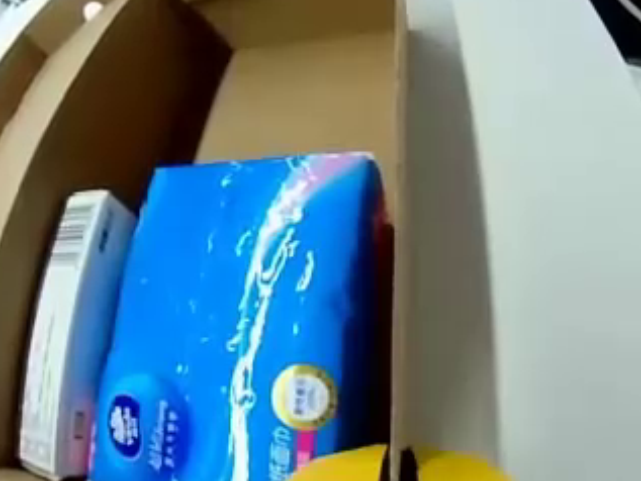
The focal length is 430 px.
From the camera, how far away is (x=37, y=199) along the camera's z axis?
16.0cm

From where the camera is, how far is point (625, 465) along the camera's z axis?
4.96 inches

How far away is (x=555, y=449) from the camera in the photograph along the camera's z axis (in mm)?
139

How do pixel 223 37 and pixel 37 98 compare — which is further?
pixel 223 37

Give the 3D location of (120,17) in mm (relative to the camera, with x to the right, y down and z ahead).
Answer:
(-120, -128, 203)

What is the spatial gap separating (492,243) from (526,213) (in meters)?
0.025

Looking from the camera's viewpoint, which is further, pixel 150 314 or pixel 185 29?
pixel 185 29

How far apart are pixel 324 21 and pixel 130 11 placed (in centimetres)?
12.8

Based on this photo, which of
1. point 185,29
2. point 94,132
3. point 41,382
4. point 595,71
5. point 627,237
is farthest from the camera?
point 185,29

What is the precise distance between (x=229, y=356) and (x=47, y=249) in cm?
10.7

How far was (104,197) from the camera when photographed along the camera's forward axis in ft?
0.549

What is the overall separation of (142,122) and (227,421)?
18.1 centimetres

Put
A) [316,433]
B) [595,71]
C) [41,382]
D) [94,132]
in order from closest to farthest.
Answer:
[316,433] → [41,382] → [94,132] → [595,71]

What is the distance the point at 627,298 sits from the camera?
0.157 m

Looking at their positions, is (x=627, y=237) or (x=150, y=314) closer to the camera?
(x=150, y=314)

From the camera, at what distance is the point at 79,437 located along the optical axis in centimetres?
13.6

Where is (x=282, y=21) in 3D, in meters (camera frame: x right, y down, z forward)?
(-0.031, -0.149, 0.264)

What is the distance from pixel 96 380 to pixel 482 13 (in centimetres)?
32.3

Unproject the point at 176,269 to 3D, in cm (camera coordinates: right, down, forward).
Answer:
(-5.3, 1.0, 14.9)

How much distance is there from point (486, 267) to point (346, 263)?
8.0 cm

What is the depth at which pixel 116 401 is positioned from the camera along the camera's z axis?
132 mm

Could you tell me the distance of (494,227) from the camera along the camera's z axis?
0.190 metres

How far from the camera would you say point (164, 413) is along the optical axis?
0.125 metres
